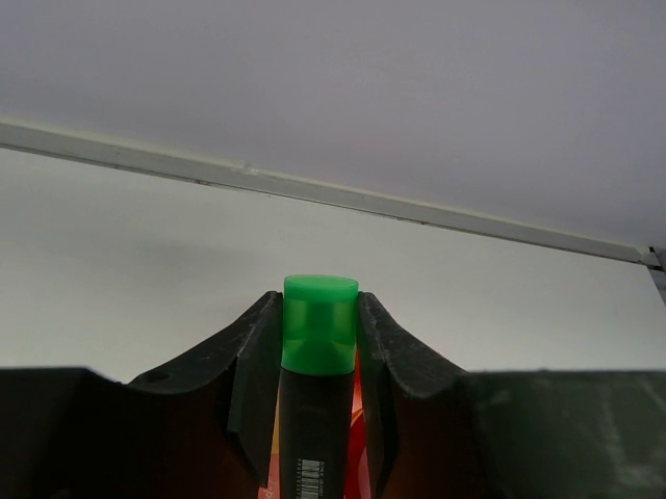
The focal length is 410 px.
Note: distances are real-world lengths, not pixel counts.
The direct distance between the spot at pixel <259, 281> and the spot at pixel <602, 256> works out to 0.420 m.
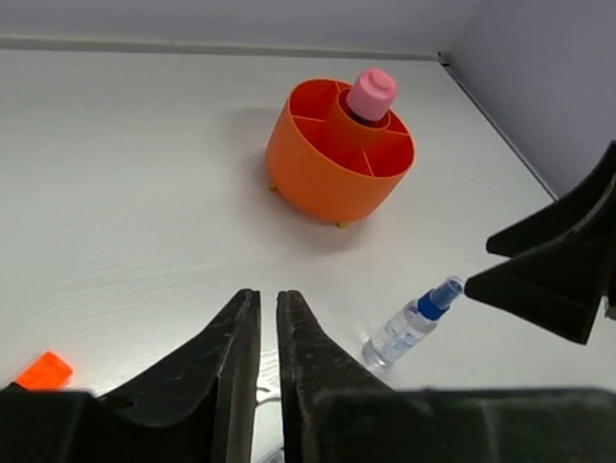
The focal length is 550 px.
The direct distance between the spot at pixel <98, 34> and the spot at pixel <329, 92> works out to 0.300 m.
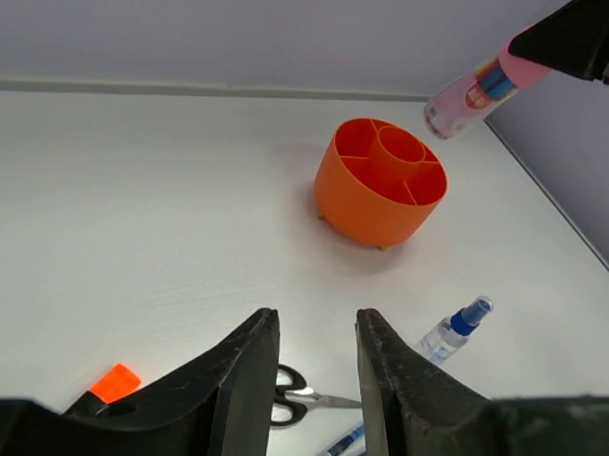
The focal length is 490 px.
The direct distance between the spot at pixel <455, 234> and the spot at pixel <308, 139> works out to 0.249 m.
